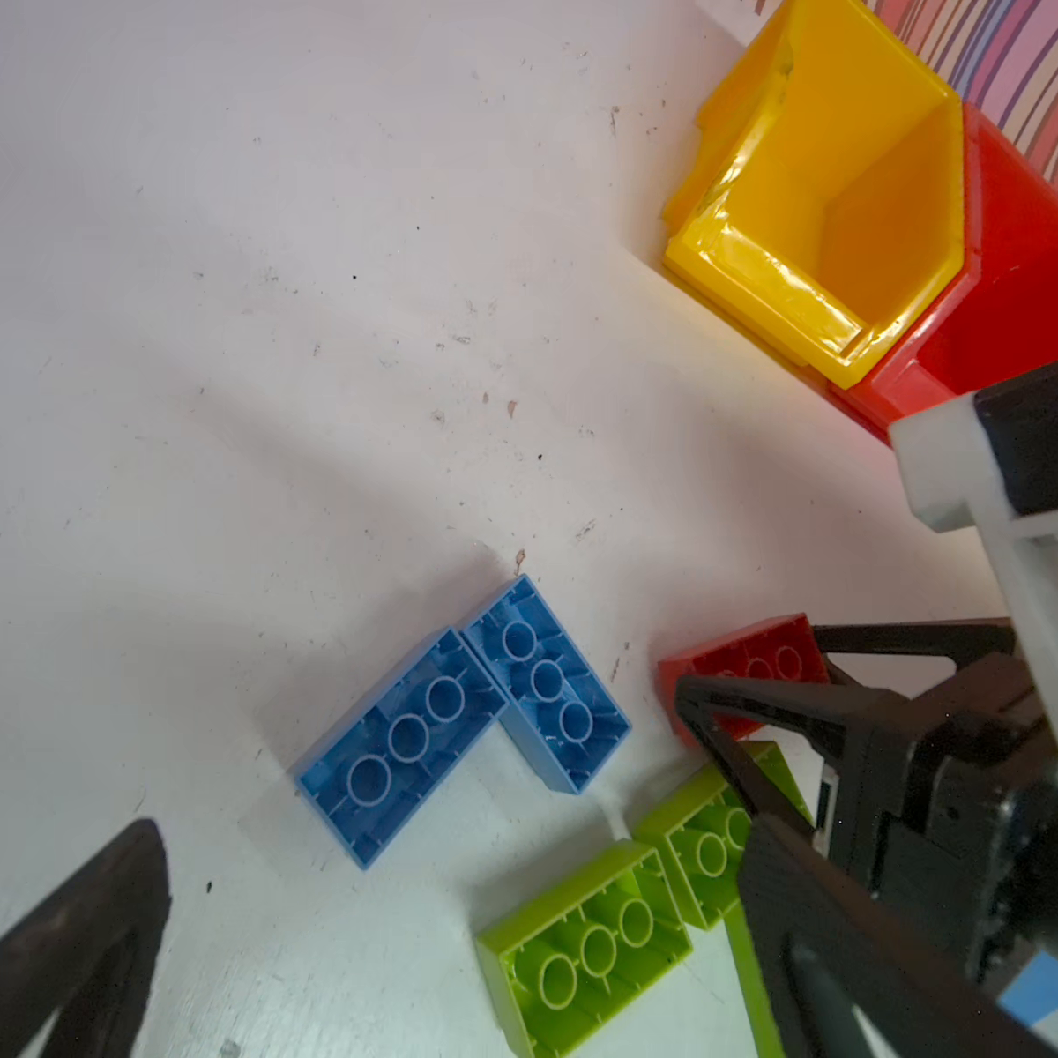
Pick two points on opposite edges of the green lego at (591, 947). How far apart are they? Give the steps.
Actual size ≈ 6.6 cm
Edges: (497, 1011), (671, 894)
Apparent size = √((671 − 497)² + (1011 − 894)²) = 210 px
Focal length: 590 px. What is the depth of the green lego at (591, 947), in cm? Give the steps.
Distance from the camera = focal length × actual size ÷ apparent size = 590 × 6.6 ÷ 210 = 18.5 cm
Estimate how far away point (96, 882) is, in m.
0.080
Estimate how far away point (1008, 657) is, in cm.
17.1
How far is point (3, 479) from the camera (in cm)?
18.0
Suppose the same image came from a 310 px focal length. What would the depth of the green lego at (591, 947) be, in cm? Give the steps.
Distance from the camera = focal length × actual size ÷ apparent size = 310 × 6.6 ÷ 210 = 9.7 cm
